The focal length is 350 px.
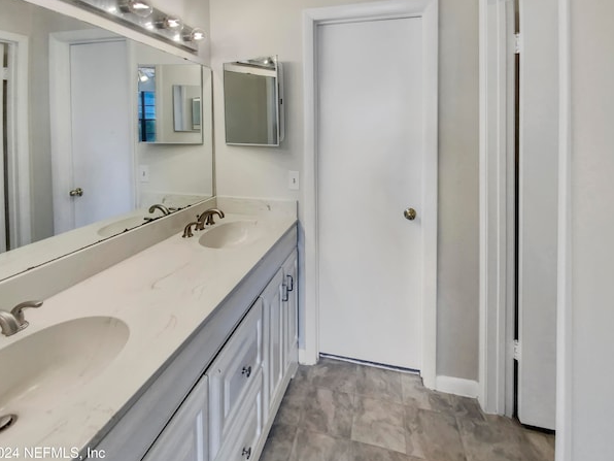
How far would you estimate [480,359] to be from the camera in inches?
71.4

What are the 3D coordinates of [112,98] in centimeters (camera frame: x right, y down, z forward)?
(-77, -52, 138)

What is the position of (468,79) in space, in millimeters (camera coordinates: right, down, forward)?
(796, -743, 1715)

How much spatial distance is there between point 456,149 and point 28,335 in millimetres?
1833

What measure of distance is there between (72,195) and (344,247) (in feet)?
4.50

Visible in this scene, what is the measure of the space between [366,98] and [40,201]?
5.15 feet

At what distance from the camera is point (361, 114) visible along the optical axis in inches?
76.6

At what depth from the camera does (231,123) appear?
2.05 m

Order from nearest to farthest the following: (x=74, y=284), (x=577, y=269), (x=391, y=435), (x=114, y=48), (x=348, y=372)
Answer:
1. (x=577, y=269)
2. (x=74, y=284)
3. (x=114, y=48)
4. (x=391, y=435)
5. (x=348, y=372)

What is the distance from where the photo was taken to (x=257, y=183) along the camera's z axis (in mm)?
2107

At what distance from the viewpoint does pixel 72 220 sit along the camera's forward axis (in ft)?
3.97

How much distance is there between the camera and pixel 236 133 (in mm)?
2042

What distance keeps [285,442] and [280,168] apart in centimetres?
140

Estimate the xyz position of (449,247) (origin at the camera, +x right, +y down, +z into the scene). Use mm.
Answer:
(759, 87, 1853)

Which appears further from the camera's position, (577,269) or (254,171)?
(254,171)

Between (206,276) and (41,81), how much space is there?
785 millimetres

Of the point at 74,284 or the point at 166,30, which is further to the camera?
the point at 166,30

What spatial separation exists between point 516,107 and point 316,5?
1.15 meters

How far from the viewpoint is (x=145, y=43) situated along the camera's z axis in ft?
5.16

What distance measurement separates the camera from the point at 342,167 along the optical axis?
2013 millimetres

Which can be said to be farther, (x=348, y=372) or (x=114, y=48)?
(x=348, y=372)

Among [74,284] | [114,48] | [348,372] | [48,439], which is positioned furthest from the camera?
[348,372]

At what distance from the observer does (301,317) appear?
213cm
